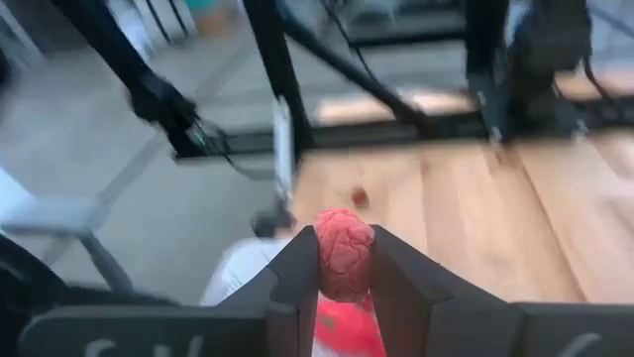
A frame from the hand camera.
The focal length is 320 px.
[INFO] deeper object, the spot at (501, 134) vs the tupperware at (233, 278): The spot at (501, 134).
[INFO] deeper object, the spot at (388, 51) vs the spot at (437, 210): The spot at (388, 51).
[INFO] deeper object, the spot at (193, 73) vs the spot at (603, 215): The spot at (193, 73).
